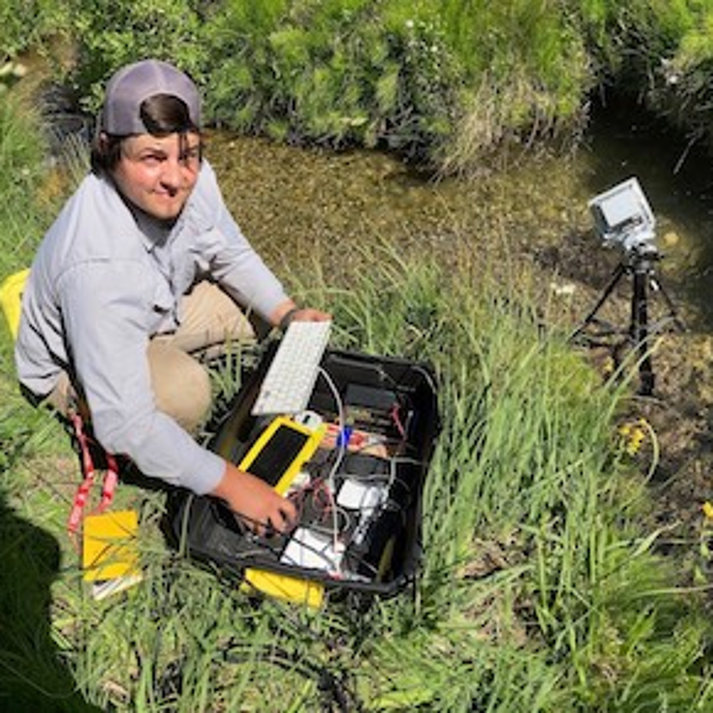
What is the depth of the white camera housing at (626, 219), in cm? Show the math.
Edge pixels: (622, 181), (650, 247)
True span ≈ 25.0 cm
Span in the image = √((650 − 622)² + (247 − 181)²) = 72 px
Focal length ≈ 1000 px
Depth = focal length × true span / span in the image = 1000 × 25.0 / 72 = 347.2 cm
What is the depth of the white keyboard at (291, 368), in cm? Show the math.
Edge pixels: (310, 321), (276, 415)
True span ≈ 30.4 cm
Span in the image = √((310 − 276)² + (415 − 321)²) = 100 px
Depth = focal length × true span / span in the image = 1000 × 30.4 / 100 = 304.0 cm
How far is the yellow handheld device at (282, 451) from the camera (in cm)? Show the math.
Edge pixels: (323, 424), (276, 492)
True span ≈ 25.1 cm
Span in the image = √((323 − 276)² + (492 − 424)²) = 83 px
Depth = focal length × true span / span in the image = 1000 × 25.1 / 83 = 302.4 cm
